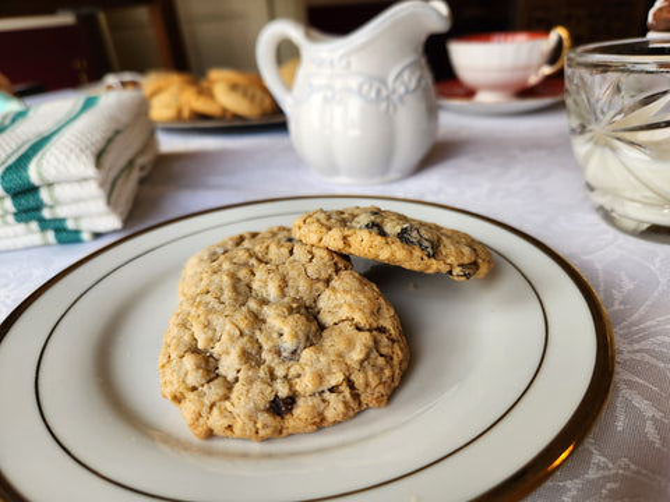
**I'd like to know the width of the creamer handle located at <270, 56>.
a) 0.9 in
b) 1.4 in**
b

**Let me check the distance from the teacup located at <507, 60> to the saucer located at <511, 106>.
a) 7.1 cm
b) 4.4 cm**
b

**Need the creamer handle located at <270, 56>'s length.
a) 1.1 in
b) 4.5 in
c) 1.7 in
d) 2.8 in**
d

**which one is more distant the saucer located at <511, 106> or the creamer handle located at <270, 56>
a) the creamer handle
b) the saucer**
b

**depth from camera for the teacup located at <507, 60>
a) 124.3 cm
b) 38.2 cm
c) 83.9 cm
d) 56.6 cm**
d

